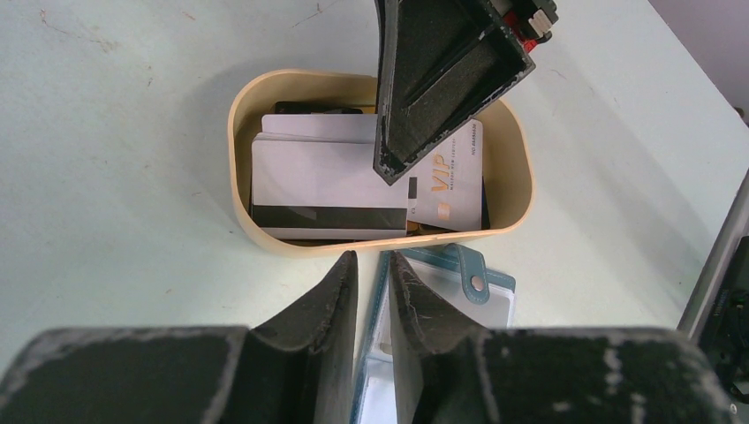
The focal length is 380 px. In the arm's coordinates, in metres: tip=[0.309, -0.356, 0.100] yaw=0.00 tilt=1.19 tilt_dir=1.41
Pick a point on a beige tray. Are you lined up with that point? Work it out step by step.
Beige tray: pixel (287, 84)
Spot straight below the gripper: (322, 281)
Offset right in the picture ~ -0.031 m
Offset up in the picture ~ 0.106 m
Picture right, in the arm's axes = (cos(yaw), sin(yaw)) = (cos(0.00), sin(0.00)) = (1.000, 0.000)
Picture up, in the arm's axes = (-sin(yaw), cos(yaw)) = (0.000, 1.000)
Move = offset right * picture right + offset up * picture up = -0.031 * (1.000, 0.000) + 0.106 * (0.000, 1.000) = (-0.031, 0.106) m
New position = tip + move = (0.309, -0.356) + (-0.031, 0.106) = (0.278, -0.250) m
Distance to move = sqrt((-0.031)**2 + 0.106**2) = 0.110 m
Lined up (within 0.02 m)? 0.110 >= 0.02, so no
